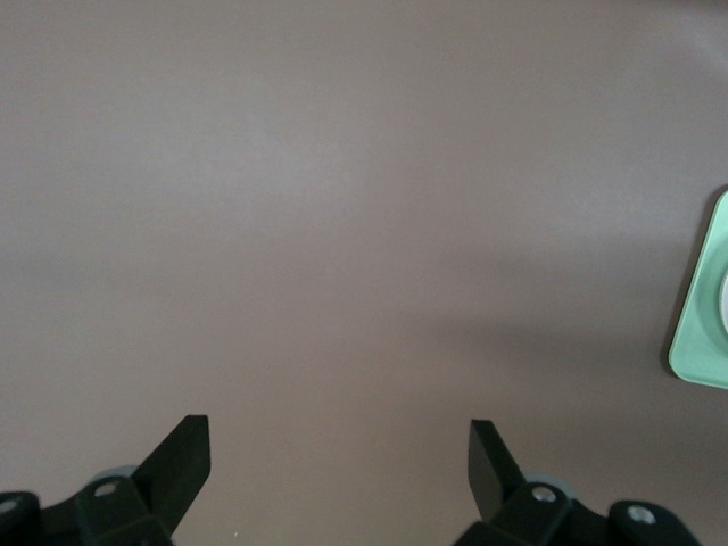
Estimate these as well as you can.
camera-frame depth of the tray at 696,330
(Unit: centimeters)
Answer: 58.1 cm or so.
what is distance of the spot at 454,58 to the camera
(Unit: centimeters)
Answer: The depth is 55.3 cm.
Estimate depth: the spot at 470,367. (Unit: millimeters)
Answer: Roughly 611 mm from the viewpoint.
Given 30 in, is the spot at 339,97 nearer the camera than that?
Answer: yes
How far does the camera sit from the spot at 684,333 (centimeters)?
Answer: Roughly 58.3 cm.
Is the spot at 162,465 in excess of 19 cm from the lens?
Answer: no
